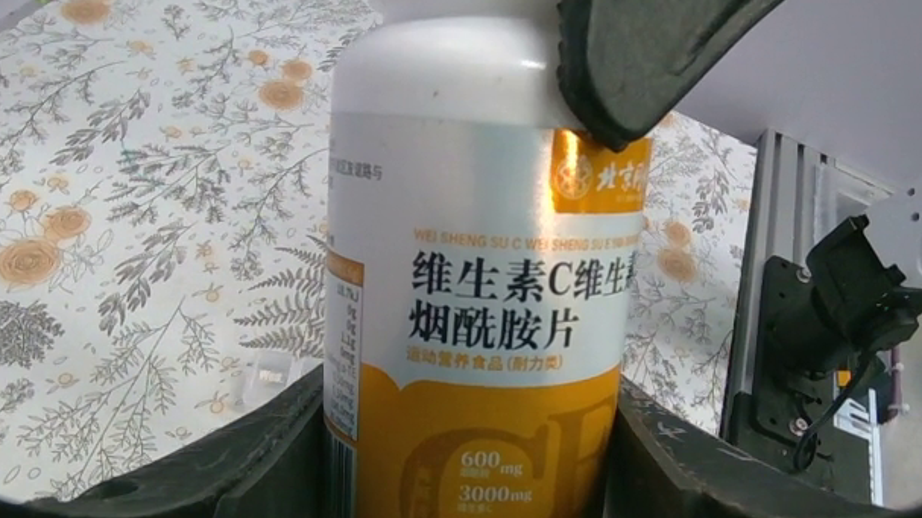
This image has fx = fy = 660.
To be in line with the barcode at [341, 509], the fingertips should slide 1.9 centimeters left.
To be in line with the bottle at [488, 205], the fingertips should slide 0.4 centimeters right.
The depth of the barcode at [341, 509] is 10.5 centimeters.
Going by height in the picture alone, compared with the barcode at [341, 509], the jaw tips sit higher.
